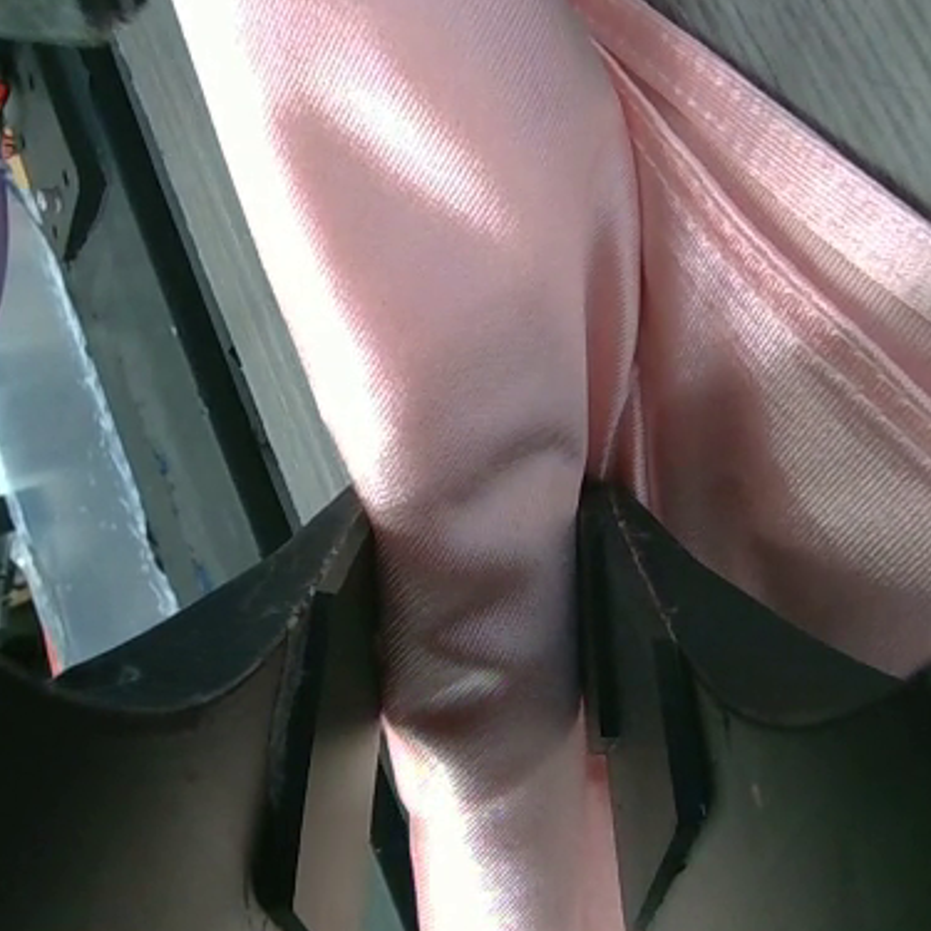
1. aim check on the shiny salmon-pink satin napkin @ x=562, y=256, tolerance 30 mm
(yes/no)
No.
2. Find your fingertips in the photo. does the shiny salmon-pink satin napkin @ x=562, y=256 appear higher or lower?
Higher.
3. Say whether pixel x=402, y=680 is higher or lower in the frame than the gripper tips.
Lower.
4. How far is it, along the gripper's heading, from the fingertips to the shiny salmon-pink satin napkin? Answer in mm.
5 mm.
